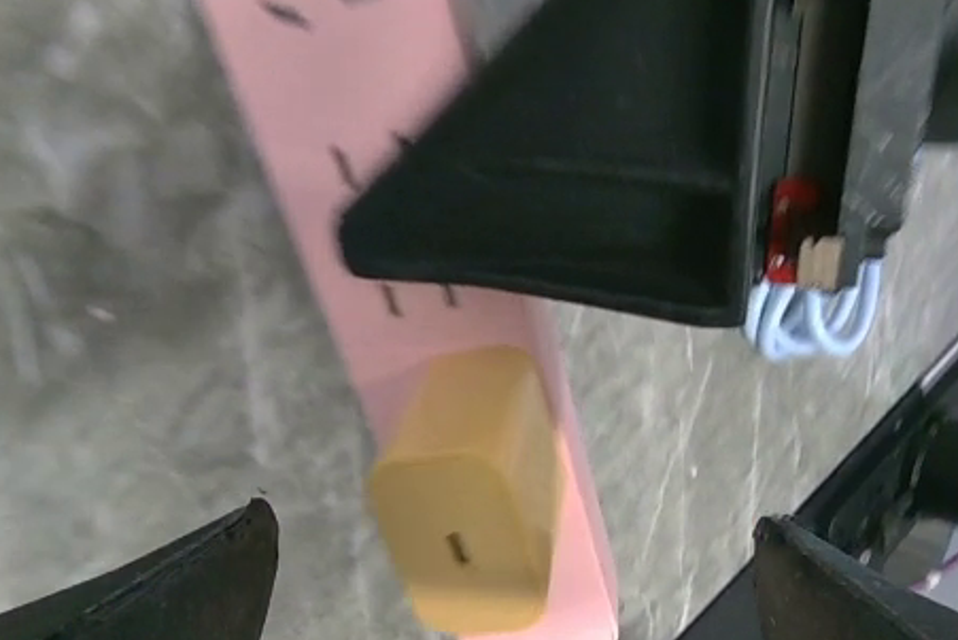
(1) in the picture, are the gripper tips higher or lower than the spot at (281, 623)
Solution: higher
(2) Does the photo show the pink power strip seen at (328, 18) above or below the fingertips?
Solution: above
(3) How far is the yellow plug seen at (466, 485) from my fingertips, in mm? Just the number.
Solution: 13
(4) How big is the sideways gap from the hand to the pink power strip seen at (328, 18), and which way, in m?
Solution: left by 0.033
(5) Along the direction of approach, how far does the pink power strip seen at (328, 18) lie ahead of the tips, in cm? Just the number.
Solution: 6.5
